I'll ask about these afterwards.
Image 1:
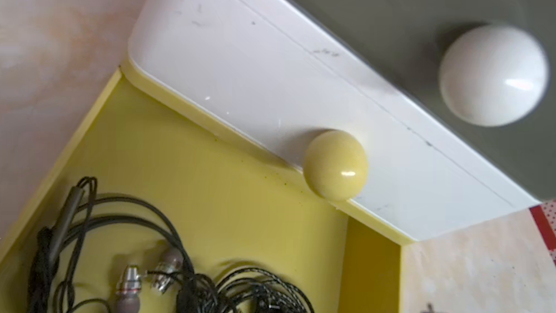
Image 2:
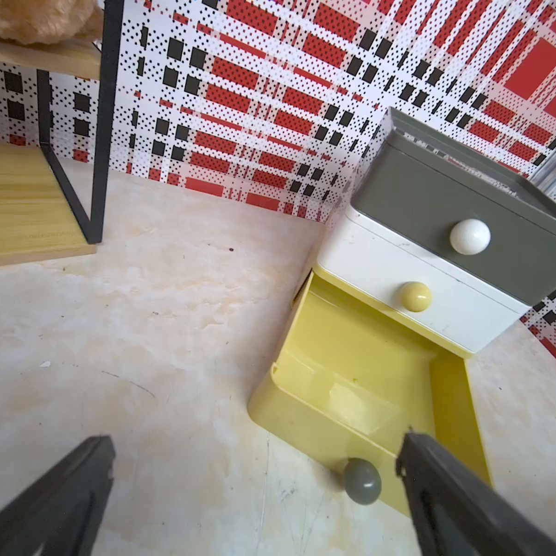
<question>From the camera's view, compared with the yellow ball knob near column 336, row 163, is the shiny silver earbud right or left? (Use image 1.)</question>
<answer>Left.</answer>
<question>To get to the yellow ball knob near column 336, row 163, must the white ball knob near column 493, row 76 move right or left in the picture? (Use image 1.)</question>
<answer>Left.</answer>
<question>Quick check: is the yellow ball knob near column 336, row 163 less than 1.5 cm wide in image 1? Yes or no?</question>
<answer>No.</answer>
